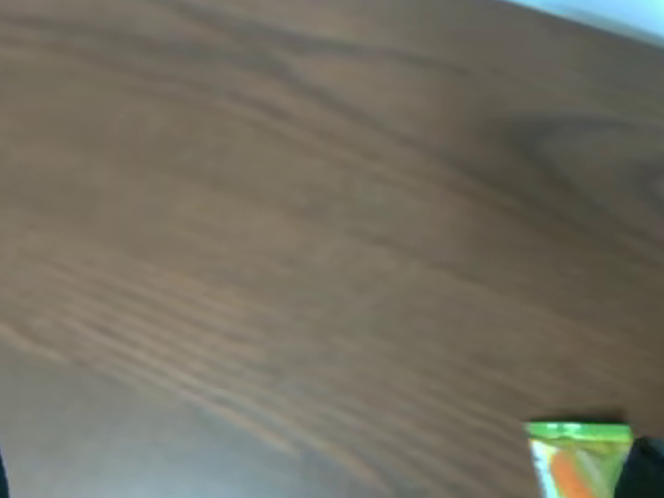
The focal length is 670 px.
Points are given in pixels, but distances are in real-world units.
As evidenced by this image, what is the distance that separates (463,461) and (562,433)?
0.062 metres

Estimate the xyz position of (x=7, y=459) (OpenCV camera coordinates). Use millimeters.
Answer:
(-207, 134, 418)

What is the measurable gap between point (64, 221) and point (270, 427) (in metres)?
0.200

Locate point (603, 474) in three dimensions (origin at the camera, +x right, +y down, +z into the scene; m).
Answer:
(0.155, 0.129, 0.390)

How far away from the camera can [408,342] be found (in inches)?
17.11

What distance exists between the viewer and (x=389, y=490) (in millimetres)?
413

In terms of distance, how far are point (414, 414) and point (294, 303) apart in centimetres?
10.3

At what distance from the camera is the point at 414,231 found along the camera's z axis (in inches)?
17.81

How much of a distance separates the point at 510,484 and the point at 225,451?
17.7 centimetres

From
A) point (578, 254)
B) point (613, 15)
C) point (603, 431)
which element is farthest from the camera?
point (613, 15)

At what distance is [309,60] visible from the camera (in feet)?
1.589

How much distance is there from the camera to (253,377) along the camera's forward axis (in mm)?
430

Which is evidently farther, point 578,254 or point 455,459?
point 578,254

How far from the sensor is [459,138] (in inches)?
18.43

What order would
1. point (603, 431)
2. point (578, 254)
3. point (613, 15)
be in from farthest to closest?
point (613, 15), point (578, 254), point (603, 431)

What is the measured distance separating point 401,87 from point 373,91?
2.1 centimetres

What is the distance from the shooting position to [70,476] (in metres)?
0.416

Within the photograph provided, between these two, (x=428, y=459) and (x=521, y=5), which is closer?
(x=428, y=459)

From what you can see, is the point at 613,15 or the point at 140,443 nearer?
the point at 140,443

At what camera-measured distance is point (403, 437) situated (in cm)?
42.1

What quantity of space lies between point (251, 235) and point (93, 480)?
18.5 centimetres

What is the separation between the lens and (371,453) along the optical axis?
0.418 metres

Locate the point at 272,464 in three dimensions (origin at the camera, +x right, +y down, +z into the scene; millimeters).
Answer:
(-37, 133, 417)
